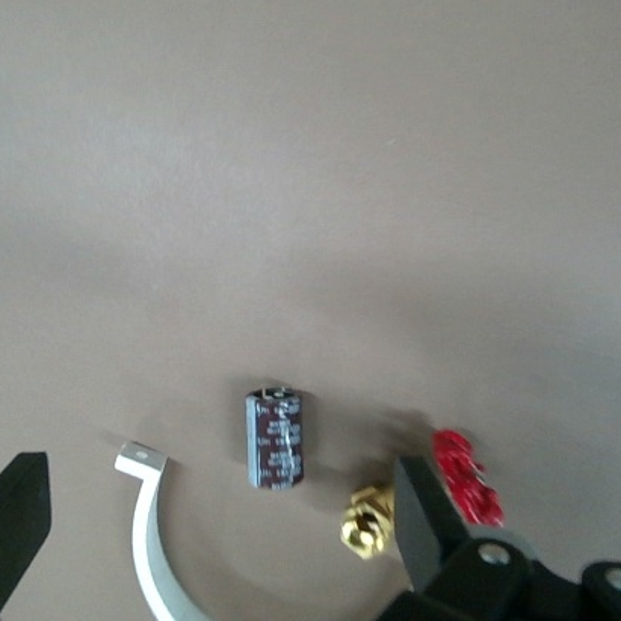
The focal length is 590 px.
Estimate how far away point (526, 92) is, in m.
0.30
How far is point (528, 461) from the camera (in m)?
0.31
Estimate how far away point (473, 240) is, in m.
0.31
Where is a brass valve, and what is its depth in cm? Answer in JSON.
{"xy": [369, 519], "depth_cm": 29.7}
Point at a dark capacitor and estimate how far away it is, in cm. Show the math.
Pixel: (277, 435)
Opposite edges: (273, 389), (275, 490)
Size in pixels = sqrt((275 - 273)**2 + (490 - 389)**2) = 101 px
Physical size ~ 5.1 cm
Distance = focal length * physical size / size in pixels = 590 * 5.1 / 101 = 29.8 cm
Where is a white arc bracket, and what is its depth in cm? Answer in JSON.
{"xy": [148, 537], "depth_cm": 32.2}
